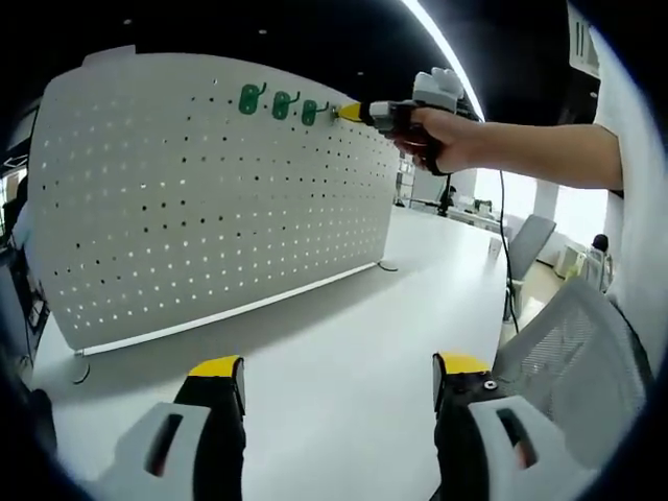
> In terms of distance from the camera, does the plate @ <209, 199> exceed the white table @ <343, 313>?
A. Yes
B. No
B.
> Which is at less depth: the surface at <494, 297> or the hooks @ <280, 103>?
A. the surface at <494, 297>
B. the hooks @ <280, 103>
B.
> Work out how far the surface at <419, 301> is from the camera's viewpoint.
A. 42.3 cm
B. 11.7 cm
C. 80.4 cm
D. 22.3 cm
A.
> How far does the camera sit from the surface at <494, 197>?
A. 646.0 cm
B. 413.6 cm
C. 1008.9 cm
B.
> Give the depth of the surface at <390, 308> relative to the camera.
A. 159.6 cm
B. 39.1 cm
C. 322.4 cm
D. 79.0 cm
B.
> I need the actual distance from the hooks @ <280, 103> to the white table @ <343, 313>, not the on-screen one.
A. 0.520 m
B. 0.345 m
B.
